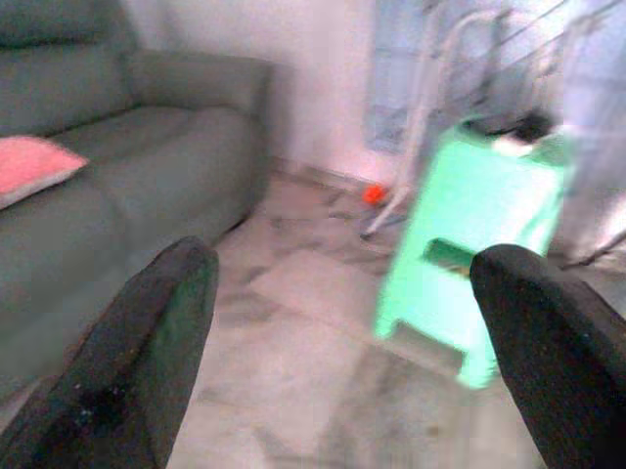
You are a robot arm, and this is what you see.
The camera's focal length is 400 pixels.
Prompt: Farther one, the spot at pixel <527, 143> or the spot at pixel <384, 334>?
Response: the spot at pixel <384, 334>

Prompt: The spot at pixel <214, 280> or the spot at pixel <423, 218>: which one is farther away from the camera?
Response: the spot at pixel <423, 218>

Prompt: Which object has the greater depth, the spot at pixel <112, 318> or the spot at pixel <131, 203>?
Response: the spot at pixel <131, 203>

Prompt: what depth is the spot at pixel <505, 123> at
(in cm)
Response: 85.4 centimetres

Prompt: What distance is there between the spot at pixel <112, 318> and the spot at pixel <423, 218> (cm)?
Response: 84.7 centimetres

